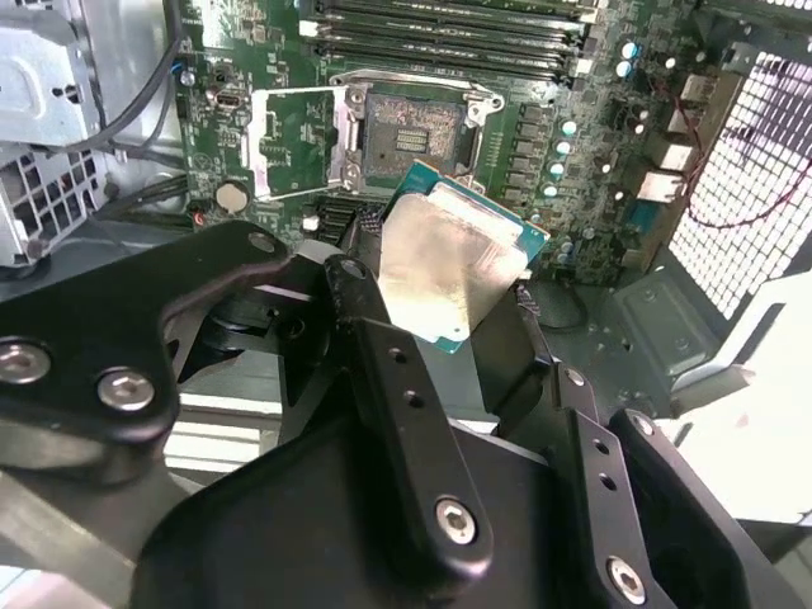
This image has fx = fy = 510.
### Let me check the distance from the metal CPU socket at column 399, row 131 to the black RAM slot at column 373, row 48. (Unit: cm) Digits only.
4.8

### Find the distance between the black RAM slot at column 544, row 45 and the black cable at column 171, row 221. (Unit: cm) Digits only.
27.1

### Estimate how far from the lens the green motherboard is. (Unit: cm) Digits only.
30.3

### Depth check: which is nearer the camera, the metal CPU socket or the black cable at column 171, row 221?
metal CPU socket

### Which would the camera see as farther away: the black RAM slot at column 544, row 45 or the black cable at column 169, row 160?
black cable

